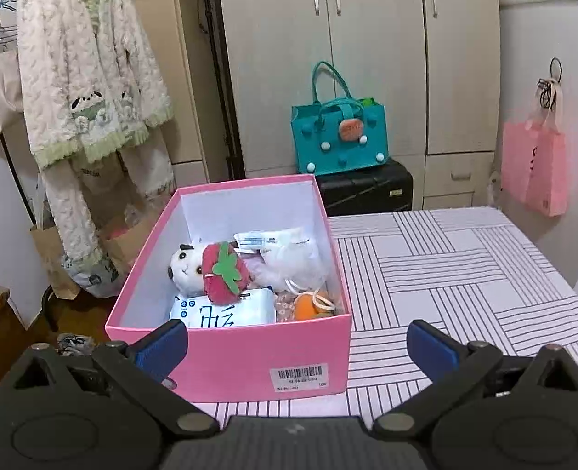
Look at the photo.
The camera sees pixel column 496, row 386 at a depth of 77 mm.
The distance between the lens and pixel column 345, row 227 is 563 mm.
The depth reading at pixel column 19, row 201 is 1115 mm.
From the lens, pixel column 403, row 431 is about 55 mm away.
